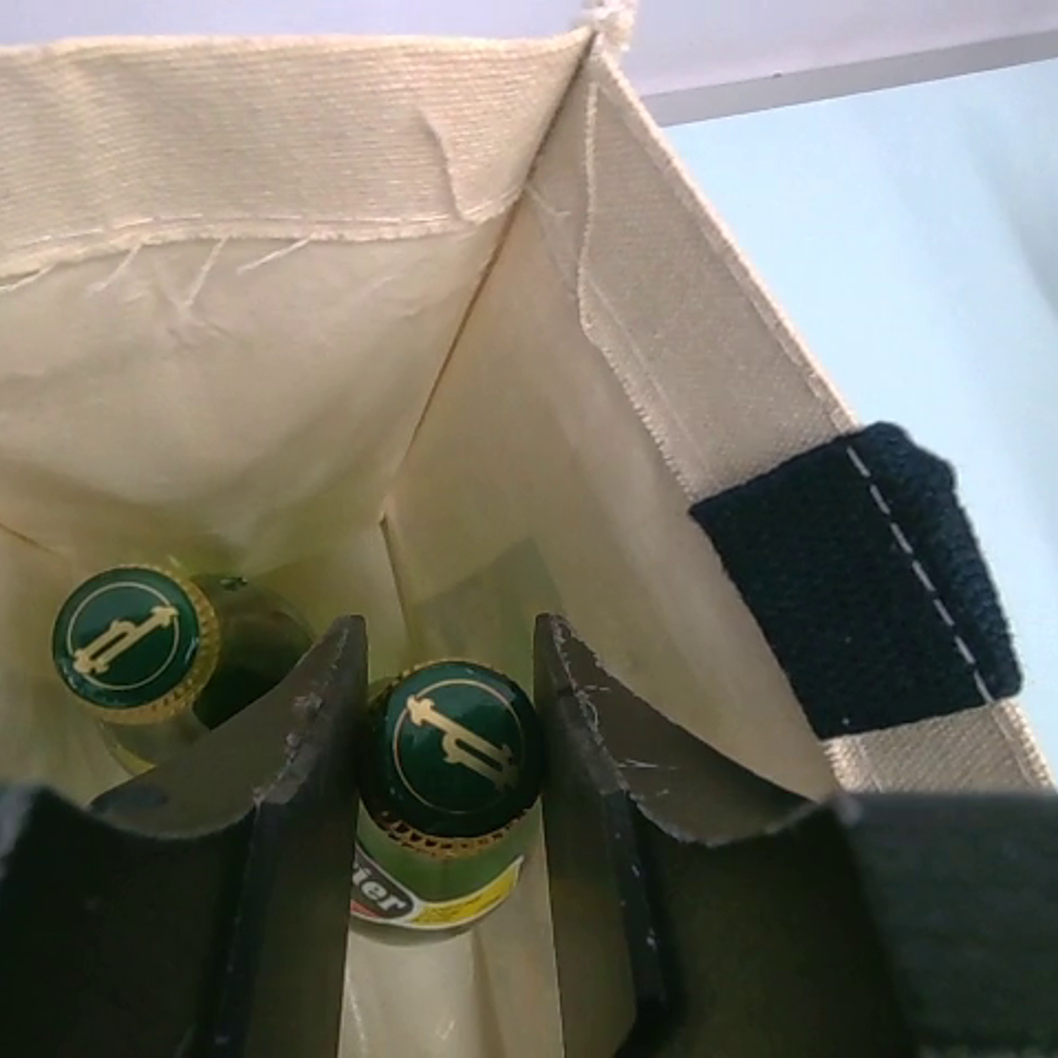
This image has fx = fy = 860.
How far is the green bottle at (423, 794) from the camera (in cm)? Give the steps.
Real size ≈ 2.4 cm
Edge pixels: (360, 790), (534, 801)
Apparent size = √((534 − 360)² + (801 − 790)²) = 174 px
Depth = focal length × real size / apparent size = 860 × 2.4 / 174 = 11.9 cm
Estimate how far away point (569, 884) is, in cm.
10.4
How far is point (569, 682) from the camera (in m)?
0.113
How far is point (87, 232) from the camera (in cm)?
12.0
